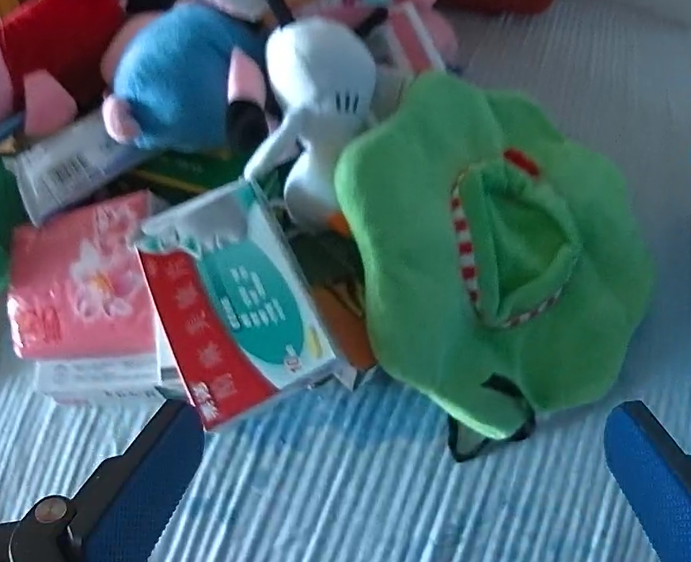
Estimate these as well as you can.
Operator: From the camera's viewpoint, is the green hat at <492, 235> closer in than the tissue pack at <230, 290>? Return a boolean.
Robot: false
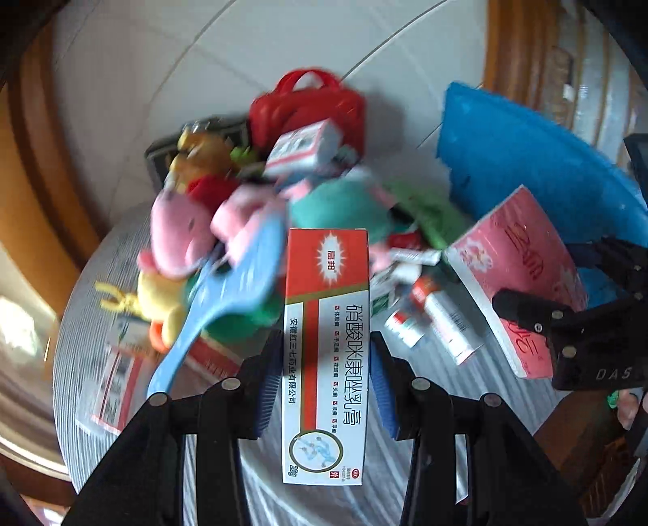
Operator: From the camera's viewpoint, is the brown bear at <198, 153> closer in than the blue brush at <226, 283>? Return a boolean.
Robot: false
